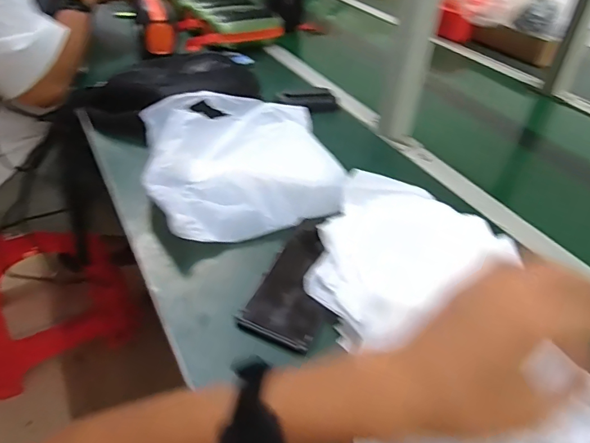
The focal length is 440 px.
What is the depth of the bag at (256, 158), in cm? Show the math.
Edges: (142, 173), (346, 172)
Physical size ≈ 26.2 cm
Apparent size = sqrt((346 - 142)^2 + (173 - 172)^2) = 204 px
Depth = focal length * physical size / apparent size = 440 * 26.2 / 204 = 56.5 cm
